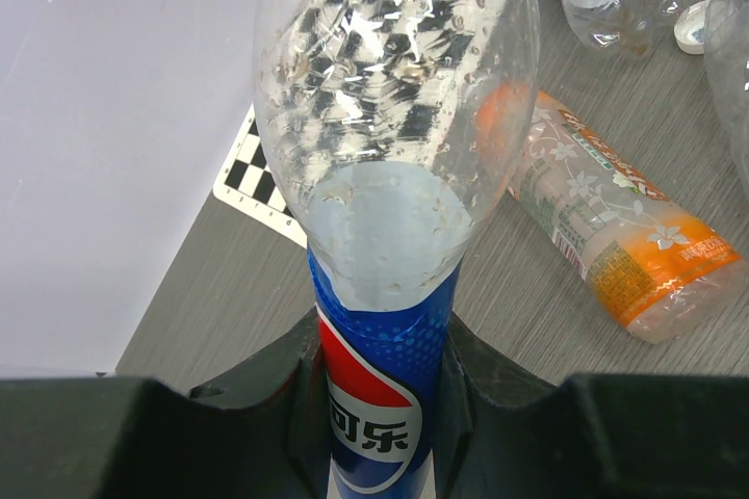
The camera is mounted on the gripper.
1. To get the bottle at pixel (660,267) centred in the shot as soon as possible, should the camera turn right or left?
Right
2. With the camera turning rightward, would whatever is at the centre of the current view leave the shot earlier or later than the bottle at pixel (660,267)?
Earlier
